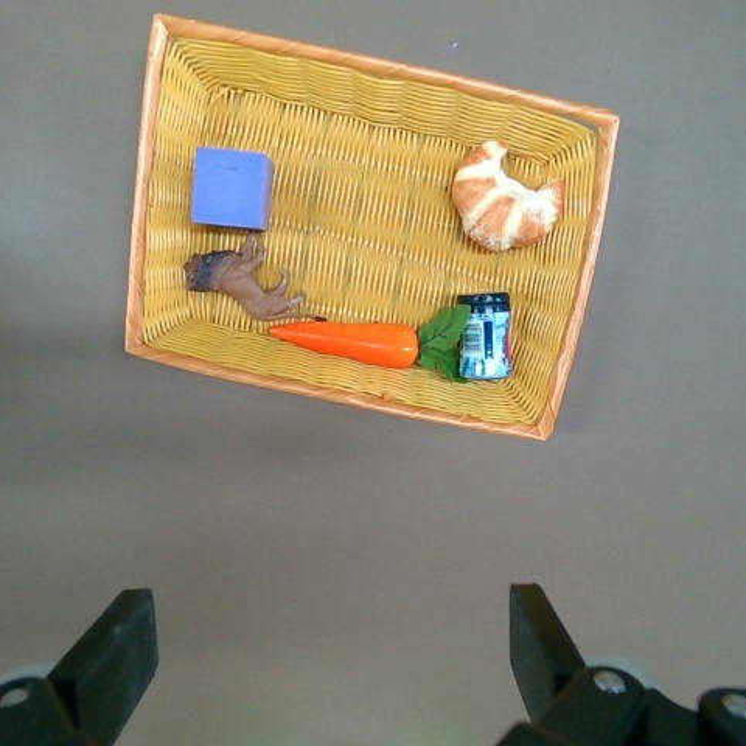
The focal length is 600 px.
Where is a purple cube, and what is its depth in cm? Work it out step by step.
Location: (229, 187)
Endpoints: (191, 184), (271, 192)
Span in pixels = √((271 − 191)² + (192 − 184)²) = 80 px
Real span ≈ 6.7 cm
Distance from the camera = focal length × real span / span in pixels = 600 × 6.7 / 80 = 50.2 cm
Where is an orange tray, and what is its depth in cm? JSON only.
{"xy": [146, 187], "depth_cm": 50.2}
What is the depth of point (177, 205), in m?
0.54
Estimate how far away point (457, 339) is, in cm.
55.4
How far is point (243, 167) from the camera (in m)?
0.51
